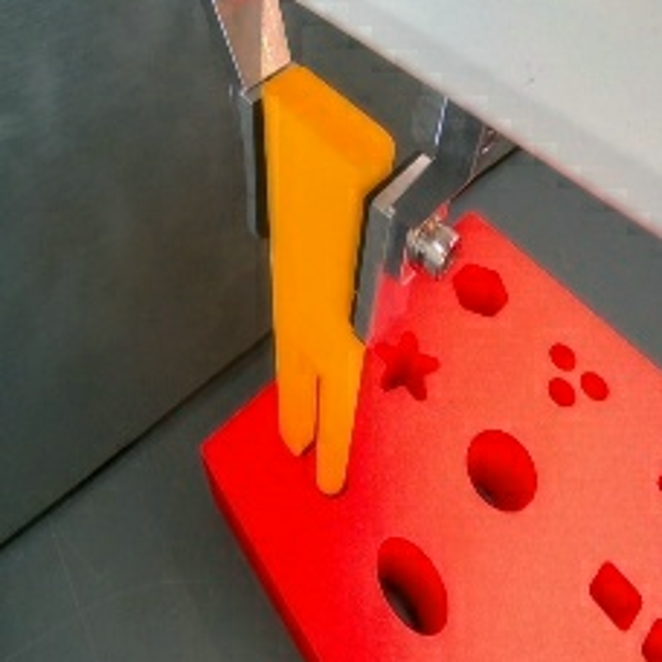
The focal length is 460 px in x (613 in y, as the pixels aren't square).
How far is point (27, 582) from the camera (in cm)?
26.0
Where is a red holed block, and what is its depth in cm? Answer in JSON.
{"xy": [497, 547], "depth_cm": 21.6}
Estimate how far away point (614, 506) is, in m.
0.224
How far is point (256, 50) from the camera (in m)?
0.119
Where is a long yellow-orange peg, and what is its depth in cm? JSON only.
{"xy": [323, 155], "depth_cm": 11.2}
